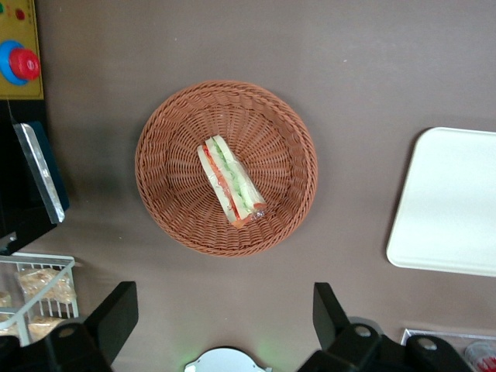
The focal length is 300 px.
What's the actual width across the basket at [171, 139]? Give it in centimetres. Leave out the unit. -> 29.0
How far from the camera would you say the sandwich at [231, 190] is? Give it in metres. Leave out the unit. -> 0.438
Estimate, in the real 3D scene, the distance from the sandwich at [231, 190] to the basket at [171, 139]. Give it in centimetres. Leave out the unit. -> 15.2
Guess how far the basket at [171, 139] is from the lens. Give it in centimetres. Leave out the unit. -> 50.7
